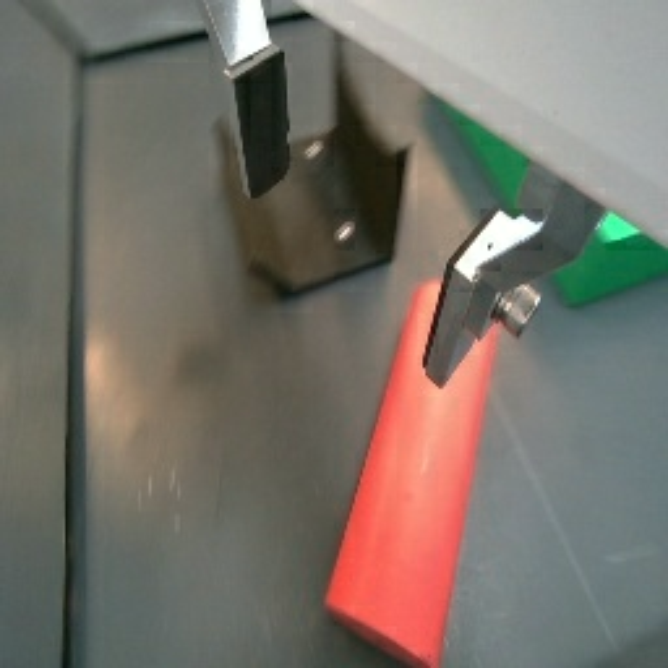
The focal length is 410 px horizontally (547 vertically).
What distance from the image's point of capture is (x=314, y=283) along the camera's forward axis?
28.6 centimetres

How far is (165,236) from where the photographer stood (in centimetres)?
31.4

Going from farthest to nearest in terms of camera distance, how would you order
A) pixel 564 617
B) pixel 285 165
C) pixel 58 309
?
pixel 58 309
pixel 564 617
pixel 285 165

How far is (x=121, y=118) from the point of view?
1.244 feet

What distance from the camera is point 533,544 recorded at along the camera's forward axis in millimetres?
215

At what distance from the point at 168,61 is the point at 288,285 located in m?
0.276

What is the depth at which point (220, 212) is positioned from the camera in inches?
12.78

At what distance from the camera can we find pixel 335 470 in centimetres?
23.4

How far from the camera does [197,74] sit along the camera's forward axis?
1.345 feet

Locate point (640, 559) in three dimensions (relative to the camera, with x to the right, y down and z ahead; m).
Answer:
(0.164, 0.089, 0.211)

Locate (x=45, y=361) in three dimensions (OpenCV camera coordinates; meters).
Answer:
(-0.171, 0.013, 0.245)

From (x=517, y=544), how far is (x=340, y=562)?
0.099m

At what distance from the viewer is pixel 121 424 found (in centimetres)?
24.7

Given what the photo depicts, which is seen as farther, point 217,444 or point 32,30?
point 32,30

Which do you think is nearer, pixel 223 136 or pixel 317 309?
pixel 317 309

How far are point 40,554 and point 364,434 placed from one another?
0.569 ft

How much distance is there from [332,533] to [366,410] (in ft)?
0.193

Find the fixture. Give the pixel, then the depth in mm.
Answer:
(335, 215), 312 mm

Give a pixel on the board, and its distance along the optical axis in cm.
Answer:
(622, 257), 25.7 cm
